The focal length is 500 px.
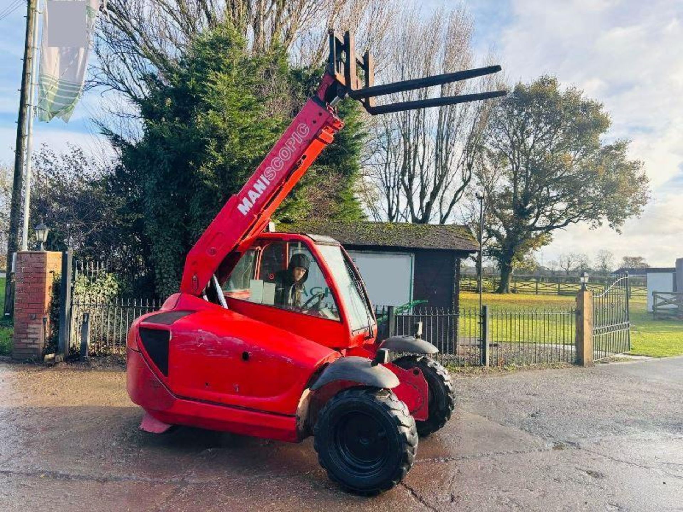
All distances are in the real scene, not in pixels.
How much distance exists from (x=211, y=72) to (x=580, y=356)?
1029 centimetres

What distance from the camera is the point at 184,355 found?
15.7ft

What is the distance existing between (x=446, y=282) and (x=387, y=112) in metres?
7.97

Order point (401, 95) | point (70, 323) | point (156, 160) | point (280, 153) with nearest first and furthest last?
point (280, 153), point (70, 323), point (156, 160), point (401, 95)

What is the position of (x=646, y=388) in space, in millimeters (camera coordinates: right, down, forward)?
(5267, 2284, 8570)

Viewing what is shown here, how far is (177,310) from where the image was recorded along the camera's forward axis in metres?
5.27

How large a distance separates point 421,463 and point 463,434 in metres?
1.15

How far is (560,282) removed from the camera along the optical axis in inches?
1539

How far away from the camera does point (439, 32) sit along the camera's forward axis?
84.6ft

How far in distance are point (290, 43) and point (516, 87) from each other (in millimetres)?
18987

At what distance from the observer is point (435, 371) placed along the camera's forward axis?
5723 mm

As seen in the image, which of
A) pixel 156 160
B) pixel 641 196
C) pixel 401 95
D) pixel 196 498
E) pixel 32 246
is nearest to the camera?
pixel 196 498

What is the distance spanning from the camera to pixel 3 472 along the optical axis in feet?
14.4

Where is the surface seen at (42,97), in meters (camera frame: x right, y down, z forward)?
(-8.07, -4.27, 13.36)

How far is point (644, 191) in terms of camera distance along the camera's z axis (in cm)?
3169

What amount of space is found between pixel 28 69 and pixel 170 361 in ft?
43.8

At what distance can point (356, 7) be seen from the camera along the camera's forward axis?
19.7 m

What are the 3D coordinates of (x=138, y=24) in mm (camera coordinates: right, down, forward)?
(-6538, -7442, 15945)

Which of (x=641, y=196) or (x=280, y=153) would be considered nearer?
(x=280, y=153)

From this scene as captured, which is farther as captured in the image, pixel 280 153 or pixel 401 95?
pixel 401 95

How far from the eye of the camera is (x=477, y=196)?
22953 millimetres

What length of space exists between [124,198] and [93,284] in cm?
260

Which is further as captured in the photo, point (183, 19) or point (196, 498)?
point (183, 19)
